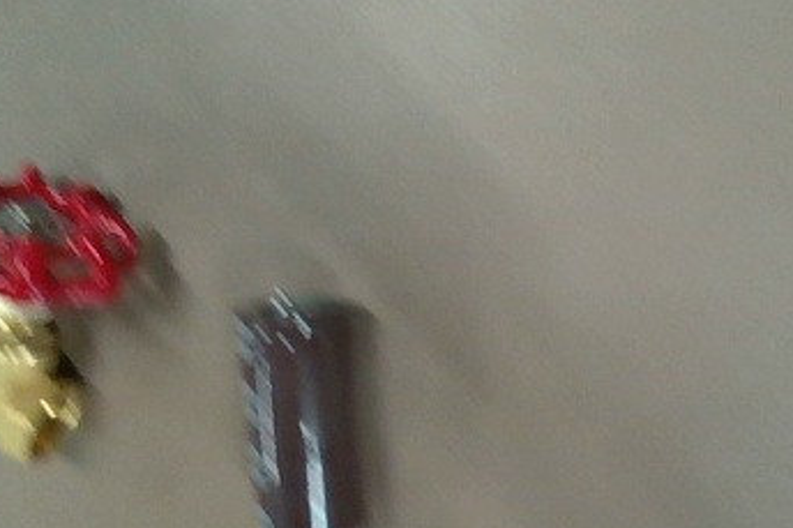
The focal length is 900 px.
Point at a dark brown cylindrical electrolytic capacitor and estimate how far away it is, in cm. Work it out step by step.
Position in the image: (296, 344)
Opposite edges: (247, 423), (358, 423)
Size in pixels = 358 - 247 = 111 px
Real size ≈ 2.8 cm
Distance from the camera = focal length · real size / size in pixels = 900 · 2.8 / 111 = 22.7 cm
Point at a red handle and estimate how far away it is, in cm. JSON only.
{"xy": [35, 240], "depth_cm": 20.8}
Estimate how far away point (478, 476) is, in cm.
24.9
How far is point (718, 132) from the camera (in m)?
0.22
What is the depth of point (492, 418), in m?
0.24
